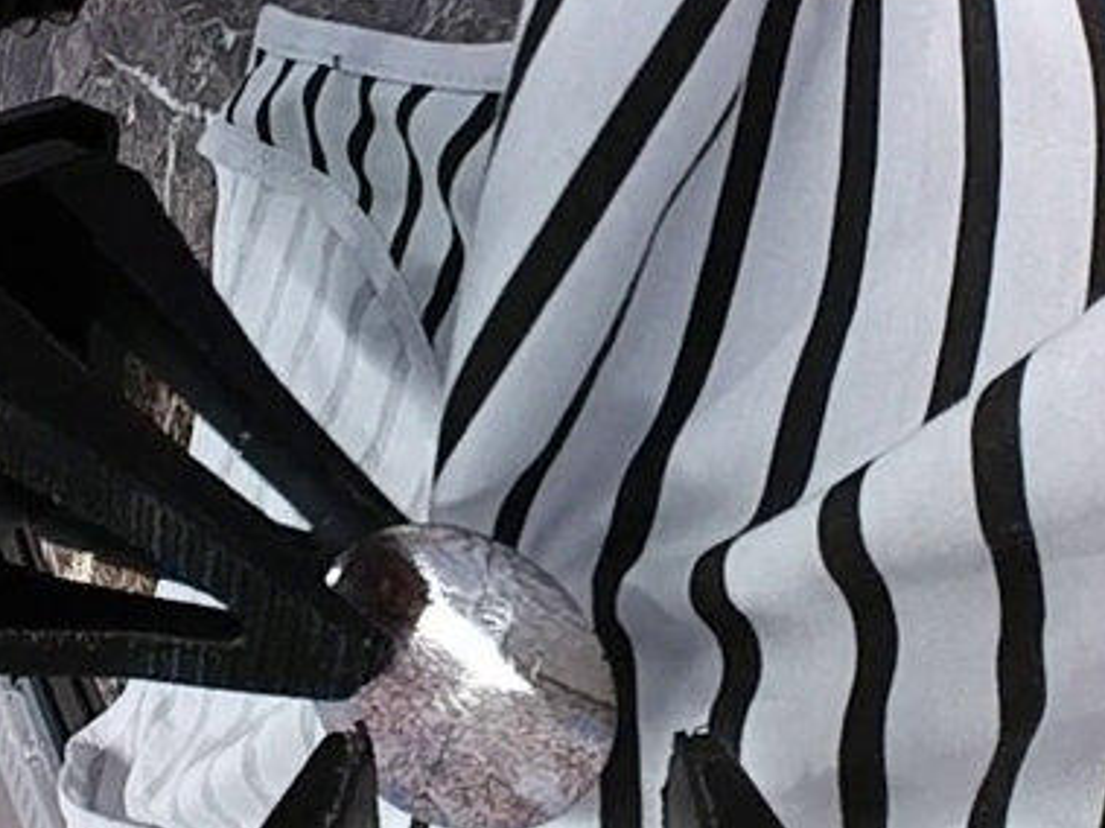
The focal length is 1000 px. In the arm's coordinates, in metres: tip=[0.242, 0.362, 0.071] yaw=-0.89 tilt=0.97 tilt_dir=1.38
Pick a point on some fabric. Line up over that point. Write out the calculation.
Fabric: pixel (966, 368)
Spot straight below the gripper: (759, 703)
Gap right in the picture ~ 0.032 m
Gap up in the picture ~ 0.043 m
Picture right, in the arm's axes = (cos(yaw), sin(yaw)) = (cos(-0.89), sin(-0.89)) = (0.629, -0.777)
Picture up, in the arm's axes = (-sin(yaw), cos(yaw)) = (0.777, 0.629)
Move = gap right * picture right + gap up * picture up = 0.032 * (0.629, -0.777) + 0.043 * (0.777, 0.629) = (0.054, 0.002) m
Goal = tip + move = (0.242, 0.362) + (0.054, 0.002) = (0.296, 0.364) m
Distance to move = sqrt(0.054**2 + 0.002**2) = 0.054 m
Lined up before moving (within 0.02 m)? 0.054 >= 0.02, so no
